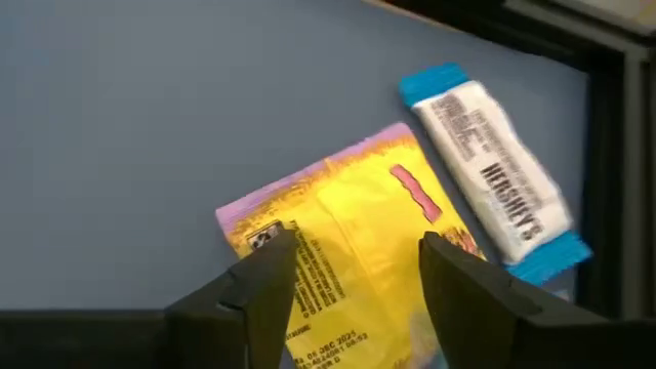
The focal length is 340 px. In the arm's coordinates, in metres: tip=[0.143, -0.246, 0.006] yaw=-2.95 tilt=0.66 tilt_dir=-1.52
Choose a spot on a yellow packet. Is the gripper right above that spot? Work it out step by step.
Yellow packet: pixel (358, 214)
Going straight down, the gripper lands at: (360, 246)
Error right in the image ≈ -0.001 m
Error up in the image ≈ 0.010 m
Image right, in the arm's axes = (cos(yaw), sin(yaw)) = (cos(-2.95), sin(-2.95)) = (-0.982, -0.190)
Image up, in the arm's axes = (-sin(yaw), cos(yaw)) = (0.190, -0.982)
Move = error right * image right + error up * image up = -0.001 * (-0.982, -0.190) + 0.010 * (0.190, -0.982) = (0.003, -0.010) m
New position = tip + move = (0.143, -0.246) + (0.003, -0.010) = (0.146, -0.256) m
Distance to move = sqrt(0.003^2 + (-0.010)^2) = 0.010 m
Lined up (within 0.02 m)? 0.010 < 0.02, so yes
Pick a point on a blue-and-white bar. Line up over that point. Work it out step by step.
Blue-and-white bar: pixel (492, 195)
Going straight down, the gripper lands at: (360, 246)
Error right in the image ≈ 0.048 m
Error up in the image ≈ 0.018 m
Image right, in the arm's axes = (cos(yaw), sin(yaw)) = (cos(-2.95), sin(-2.95)) = (-0.982, -0.190)
Image up, in the arm's axes = (-sin(yaw), cos(yaw)) = (0.190, -0.982)
Move = error right * image right + error up * image up = 0.048 * (-0.982, -0.190) + 0.018 * (0.190, -0.982) = (-0.044, -0.027) m
New position = tip + move = (0.143, -0.246) + (-0.044, -0.027) = (0.099, -0.273) m
Distance to move = sqrt((-0.044)^2 + (-0.027)^2) = 0.052 m
Lined up before moving (within 0.02 m)? 0.052 >= 0.02, so no
